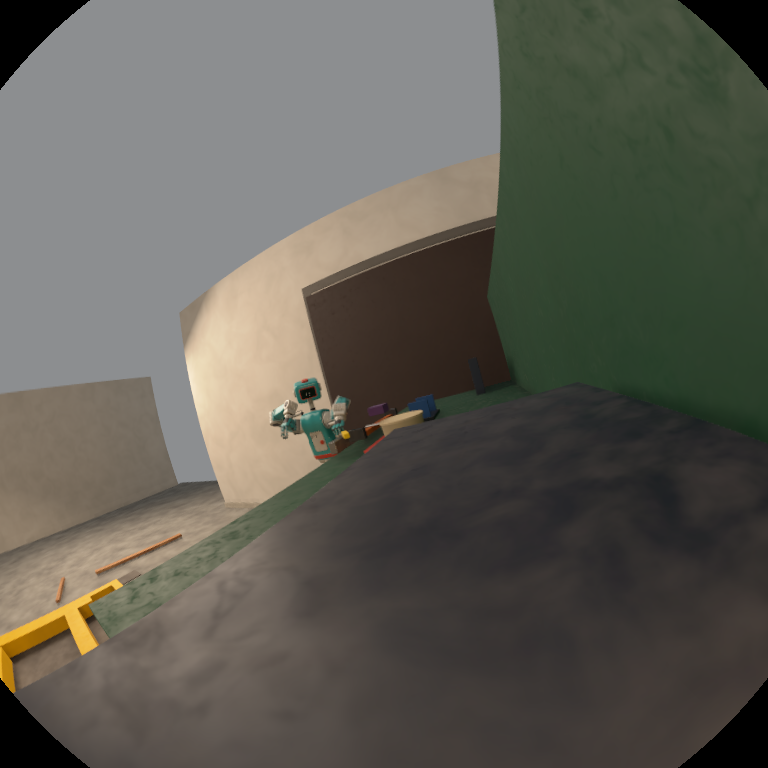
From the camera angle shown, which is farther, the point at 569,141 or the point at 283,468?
the point at 283,468

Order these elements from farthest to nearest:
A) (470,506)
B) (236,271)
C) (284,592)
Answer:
1. (236,271)
2. (470,506)
3. (284,592)

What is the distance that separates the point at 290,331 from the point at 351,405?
106.9 centimetres

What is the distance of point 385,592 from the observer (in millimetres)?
96

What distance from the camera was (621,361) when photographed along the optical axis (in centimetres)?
32.1

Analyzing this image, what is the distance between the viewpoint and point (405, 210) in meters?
2.509

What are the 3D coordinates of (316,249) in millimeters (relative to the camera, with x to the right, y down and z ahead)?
(-724, -1443, 2844)

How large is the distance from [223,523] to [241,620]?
392.0 centimetres

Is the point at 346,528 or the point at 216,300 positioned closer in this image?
the point at 346,528

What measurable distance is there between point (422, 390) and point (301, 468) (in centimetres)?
167.5

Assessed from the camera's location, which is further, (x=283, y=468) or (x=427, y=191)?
(x=283, y=468)

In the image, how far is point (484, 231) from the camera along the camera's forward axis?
2.260 m

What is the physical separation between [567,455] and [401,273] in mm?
2600

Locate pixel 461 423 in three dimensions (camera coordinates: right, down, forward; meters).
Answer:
(0.104, 0.053, 0.381)

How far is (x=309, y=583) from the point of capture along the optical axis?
11.1 centimetres

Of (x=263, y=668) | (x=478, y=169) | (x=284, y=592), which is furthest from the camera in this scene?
(x=478, y=169)

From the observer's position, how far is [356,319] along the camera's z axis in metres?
2.718

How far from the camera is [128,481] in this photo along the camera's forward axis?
492.9 cm

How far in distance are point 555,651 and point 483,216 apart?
2905 millimetres

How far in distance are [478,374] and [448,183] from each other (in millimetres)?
1980

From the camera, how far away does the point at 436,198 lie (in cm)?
240.1

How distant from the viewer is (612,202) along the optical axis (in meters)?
0.207

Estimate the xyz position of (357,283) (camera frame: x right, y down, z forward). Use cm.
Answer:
(-25.5, -96.6, 268.2)
